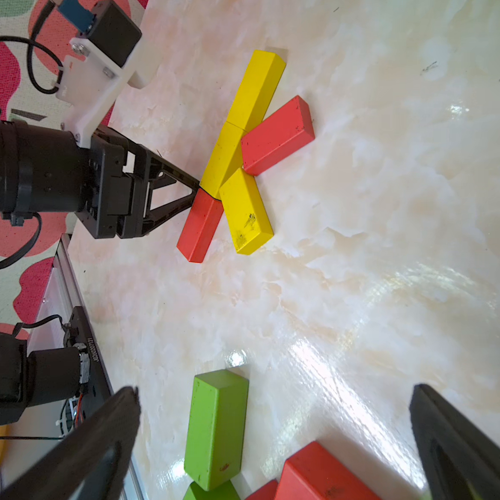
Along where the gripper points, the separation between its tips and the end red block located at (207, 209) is 180 mm.
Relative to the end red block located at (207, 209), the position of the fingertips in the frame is lower.
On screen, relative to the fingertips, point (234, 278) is higher.
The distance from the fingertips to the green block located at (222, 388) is 118 mm.
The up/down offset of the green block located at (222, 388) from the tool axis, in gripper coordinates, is 87 mm down.
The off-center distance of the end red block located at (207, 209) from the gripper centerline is 59 mm left.
